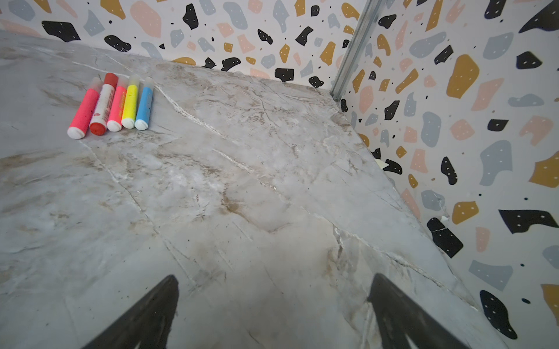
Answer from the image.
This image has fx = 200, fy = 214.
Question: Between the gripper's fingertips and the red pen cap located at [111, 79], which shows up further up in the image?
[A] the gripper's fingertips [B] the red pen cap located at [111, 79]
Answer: B

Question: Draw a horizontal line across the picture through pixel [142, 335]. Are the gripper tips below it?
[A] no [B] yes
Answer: A

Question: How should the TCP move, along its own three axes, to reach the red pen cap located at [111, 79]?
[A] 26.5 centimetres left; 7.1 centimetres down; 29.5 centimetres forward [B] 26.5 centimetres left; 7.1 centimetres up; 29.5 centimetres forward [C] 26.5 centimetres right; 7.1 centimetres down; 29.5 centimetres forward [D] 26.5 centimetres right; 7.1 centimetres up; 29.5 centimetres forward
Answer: B

